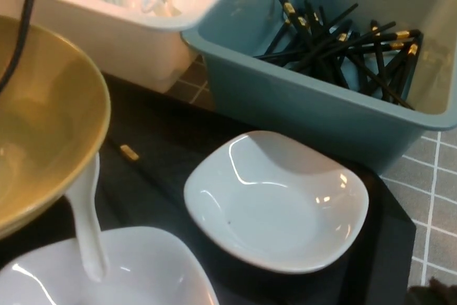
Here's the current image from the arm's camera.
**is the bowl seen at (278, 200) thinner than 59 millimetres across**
no

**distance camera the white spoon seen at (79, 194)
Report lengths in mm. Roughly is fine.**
335 millimetres

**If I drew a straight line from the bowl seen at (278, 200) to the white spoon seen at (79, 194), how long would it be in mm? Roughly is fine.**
149 millimetres

